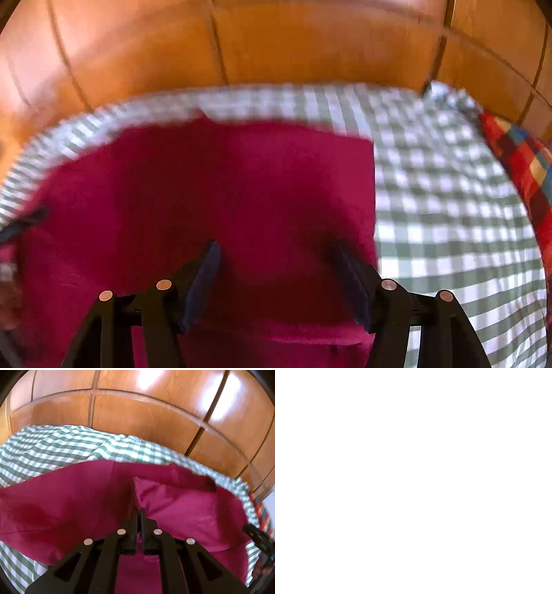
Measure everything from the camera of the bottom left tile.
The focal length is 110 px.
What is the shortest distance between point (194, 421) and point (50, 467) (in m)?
0.433

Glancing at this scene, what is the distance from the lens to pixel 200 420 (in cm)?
26.4

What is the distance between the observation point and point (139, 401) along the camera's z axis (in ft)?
0.834

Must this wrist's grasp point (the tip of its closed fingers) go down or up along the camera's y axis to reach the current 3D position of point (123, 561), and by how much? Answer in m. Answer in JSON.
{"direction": "down", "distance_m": 0.053}

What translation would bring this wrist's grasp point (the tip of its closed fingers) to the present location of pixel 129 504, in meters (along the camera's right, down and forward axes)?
(-0.010, -0.009, 0.009)

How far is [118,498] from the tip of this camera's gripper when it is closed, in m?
0.032

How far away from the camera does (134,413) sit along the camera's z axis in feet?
0.940

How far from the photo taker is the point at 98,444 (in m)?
0.234

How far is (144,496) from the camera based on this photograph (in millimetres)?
148

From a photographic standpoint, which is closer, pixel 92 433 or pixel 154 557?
pixel 154 557

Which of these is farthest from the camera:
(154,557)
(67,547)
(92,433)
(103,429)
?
(103,429)

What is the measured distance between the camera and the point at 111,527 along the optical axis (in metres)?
0.117

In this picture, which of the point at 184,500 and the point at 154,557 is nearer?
the point at 154,557

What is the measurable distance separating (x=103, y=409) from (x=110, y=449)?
18.8cm

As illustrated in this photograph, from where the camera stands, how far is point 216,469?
0.393 meters

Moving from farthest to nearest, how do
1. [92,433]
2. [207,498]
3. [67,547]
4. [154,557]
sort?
[92,433] > [207,498] > [154,557] > [67,547]

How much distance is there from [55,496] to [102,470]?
85 millimetres

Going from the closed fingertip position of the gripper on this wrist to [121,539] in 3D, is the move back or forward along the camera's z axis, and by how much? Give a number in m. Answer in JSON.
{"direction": "back", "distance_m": 0.060}

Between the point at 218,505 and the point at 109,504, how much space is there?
214mm

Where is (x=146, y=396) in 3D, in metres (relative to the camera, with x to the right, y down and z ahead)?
(0.029, -0.272, 0.239)

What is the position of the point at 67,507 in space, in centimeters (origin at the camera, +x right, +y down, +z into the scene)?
(-9.1, 2.9, 11.5)

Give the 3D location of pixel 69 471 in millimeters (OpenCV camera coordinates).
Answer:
(-109, -22, 144)

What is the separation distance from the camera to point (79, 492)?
13.2cm

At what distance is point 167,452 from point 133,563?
0.914ft

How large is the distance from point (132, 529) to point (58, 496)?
114 mm

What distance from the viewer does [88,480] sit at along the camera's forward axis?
145 millimetres
